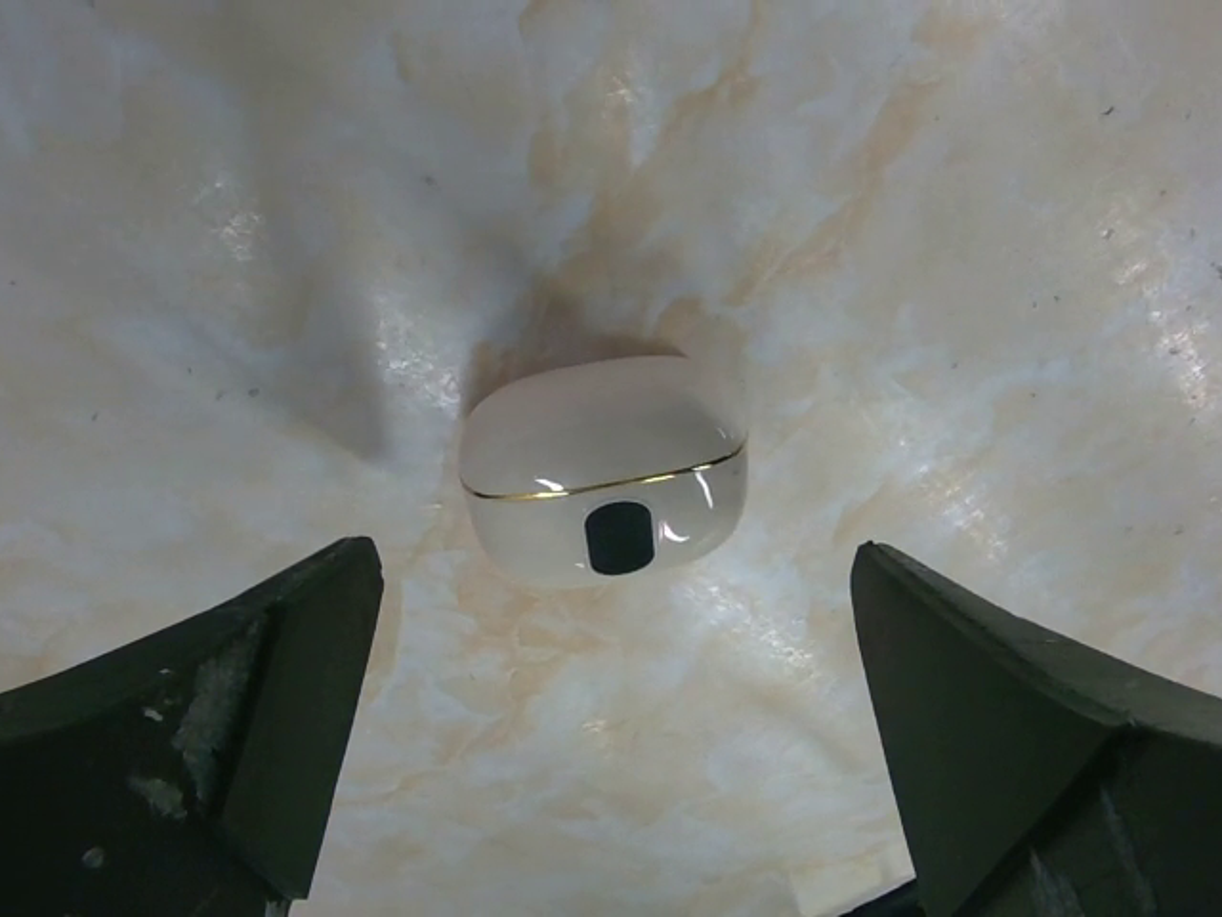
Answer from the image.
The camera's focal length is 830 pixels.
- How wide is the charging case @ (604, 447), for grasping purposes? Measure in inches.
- Looks like 2.0in.
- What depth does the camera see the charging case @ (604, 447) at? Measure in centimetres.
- Depth: 13.8cm.
